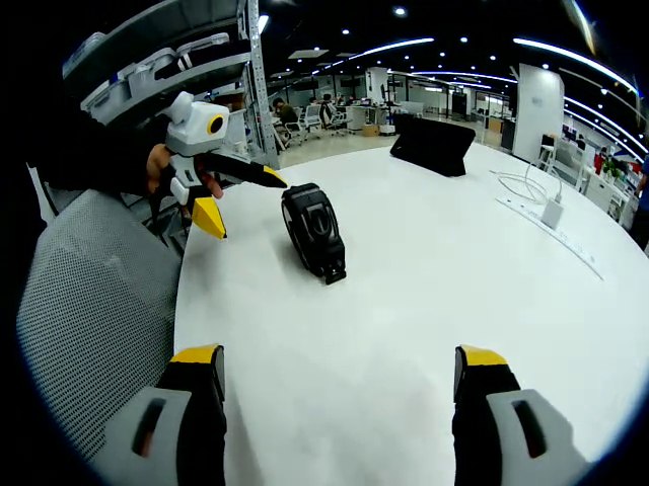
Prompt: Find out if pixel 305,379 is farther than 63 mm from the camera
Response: Yes

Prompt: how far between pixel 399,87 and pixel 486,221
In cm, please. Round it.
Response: I get 673 cm.

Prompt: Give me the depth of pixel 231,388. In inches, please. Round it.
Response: Looks like 6 in.

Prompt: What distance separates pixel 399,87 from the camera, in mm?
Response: That's 4805 mm.

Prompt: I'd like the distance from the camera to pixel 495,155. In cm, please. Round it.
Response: It's roughly 63 cm from the lens.

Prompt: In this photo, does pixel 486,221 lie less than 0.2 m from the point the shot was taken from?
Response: No

